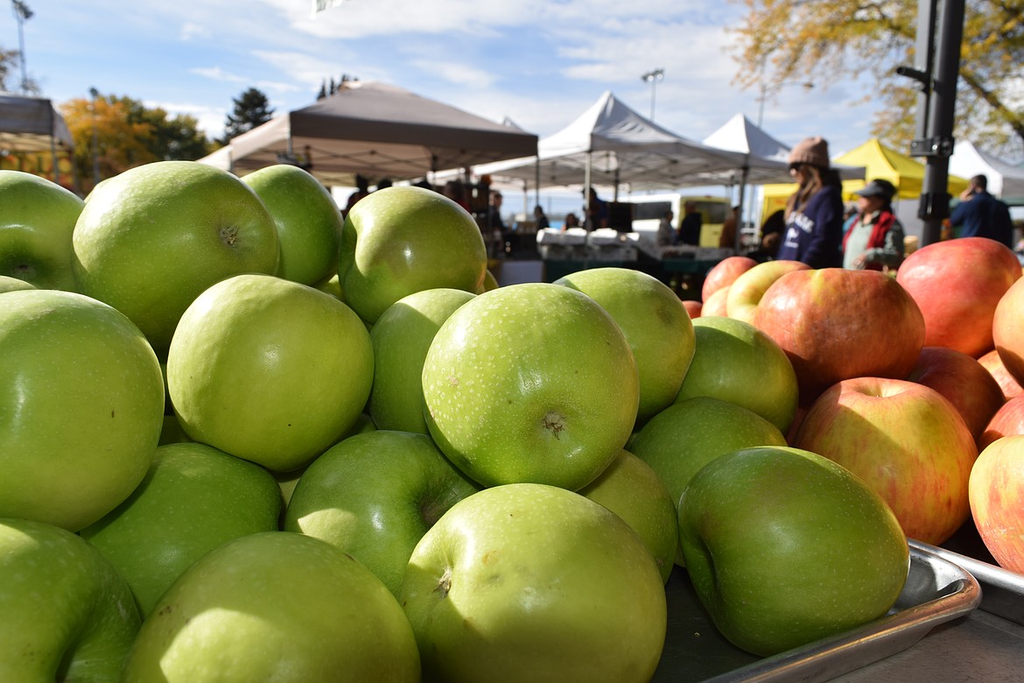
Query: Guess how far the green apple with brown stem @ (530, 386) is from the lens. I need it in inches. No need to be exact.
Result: 11
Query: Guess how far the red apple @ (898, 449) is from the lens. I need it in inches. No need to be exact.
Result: 13
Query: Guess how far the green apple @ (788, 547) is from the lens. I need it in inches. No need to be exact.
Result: 10
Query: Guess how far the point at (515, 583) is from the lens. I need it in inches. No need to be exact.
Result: 9
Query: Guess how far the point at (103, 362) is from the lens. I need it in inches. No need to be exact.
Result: 10
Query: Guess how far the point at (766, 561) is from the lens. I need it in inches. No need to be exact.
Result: 10
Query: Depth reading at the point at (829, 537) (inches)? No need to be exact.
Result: 10
